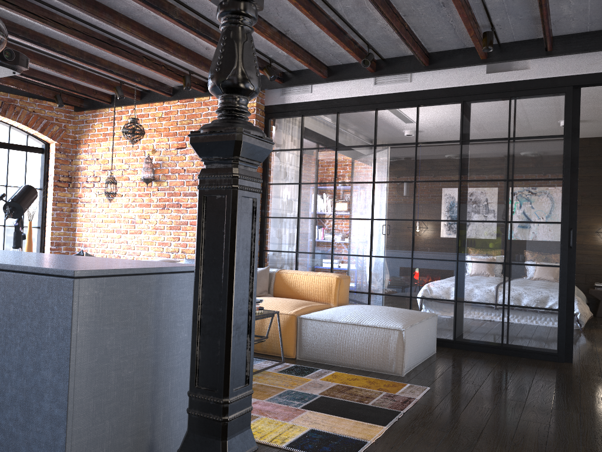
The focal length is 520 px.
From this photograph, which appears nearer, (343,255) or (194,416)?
(194,416)

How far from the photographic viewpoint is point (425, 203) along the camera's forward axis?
5036 millimetres

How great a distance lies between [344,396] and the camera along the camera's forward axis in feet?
10.4

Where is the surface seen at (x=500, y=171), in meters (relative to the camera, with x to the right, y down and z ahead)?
(1.81, -0.52, 4.73)

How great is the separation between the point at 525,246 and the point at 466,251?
506 mm

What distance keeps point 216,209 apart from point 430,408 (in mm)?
2100

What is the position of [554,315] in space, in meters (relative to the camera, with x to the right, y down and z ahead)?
(2.17, 0.74, 4.48)

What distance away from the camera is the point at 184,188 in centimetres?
619

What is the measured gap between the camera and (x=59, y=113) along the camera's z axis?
6999 millimetres

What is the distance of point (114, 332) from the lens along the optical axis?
5.16ft

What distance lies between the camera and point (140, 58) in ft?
16.8

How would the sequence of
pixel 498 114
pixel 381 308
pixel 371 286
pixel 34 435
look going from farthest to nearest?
1. pixel 371 286
2. pixel 498 114
3. pixel 381 308
4. pixel 34 435

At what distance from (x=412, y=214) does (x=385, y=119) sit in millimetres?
1010

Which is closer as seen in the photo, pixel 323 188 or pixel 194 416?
pixel 194 416

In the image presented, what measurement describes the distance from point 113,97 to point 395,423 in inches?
222

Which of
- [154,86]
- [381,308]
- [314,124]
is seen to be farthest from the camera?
[154,86]

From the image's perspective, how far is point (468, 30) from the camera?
399 cm

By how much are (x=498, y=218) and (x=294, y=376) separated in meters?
2.43

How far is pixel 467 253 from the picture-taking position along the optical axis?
4841 mm

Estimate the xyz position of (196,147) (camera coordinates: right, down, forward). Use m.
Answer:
(-0.32, -0.25, 1.59)

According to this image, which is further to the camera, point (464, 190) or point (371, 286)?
point (371, 286)

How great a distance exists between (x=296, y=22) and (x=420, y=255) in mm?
2410

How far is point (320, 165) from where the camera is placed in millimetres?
5588
